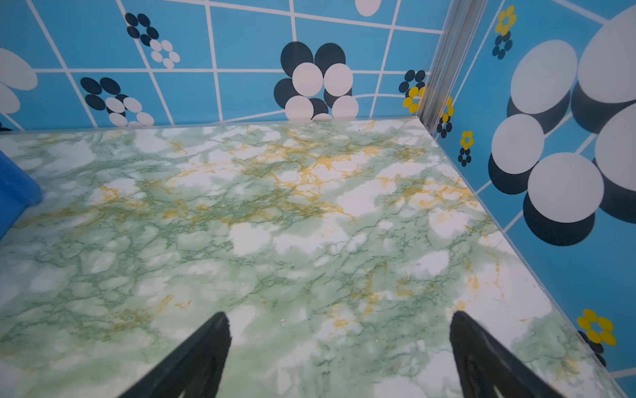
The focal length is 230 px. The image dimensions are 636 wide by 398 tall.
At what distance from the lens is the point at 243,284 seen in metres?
0.23

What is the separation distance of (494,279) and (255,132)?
0.39 metres

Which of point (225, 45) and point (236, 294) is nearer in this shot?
point (236, 294)

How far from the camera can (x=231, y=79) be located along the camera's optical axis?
15.81 inches

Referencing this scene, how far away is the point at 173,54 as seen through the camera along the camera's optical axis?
14.39 inches

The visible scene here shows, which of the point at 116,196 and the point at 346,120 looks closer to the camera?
the point at 116,196

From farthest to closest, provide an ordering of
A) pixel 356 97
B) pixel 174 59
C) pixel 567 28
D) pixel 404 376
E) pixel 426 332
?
pixel 356 97 → pixel 174 59 → pixel 567 28 → pixel 426 332 → pixel 404 376

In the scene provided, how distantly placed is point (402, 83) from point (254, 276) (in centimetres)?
42.8

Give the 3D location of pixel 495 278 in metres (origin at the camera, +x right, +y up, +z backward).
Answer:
(0.196, -0.081, -0.247)

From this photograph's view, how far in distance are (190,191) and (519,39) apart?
483 mm

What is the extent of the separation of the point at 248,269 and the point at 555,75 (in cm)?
41.1

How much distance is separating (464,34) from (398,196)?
299 millimetres

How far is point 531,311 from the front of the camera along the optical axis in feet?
0.74

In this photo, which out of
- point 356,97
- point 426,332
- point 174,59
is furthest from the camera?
point 356,97

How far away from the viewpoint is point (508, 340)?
208 millimetres

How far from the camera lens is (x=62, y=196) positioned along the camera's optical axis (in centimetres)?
29.1

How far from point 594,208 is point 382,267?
23.7cm

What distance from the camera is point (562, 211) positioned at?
0.27 m

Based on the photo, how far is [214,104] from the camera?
1.388ft

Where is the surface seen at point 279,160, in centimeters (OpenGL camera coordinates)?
(-5.8, 5.5, -35.5)

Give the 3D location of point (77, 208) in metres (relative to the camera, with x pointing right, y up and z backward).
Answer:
(-0.284, -0.010, -0.281)

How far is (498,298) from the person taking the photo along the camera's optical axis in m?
0.23

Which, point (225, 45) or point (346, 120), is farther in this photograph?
point (346, 120)
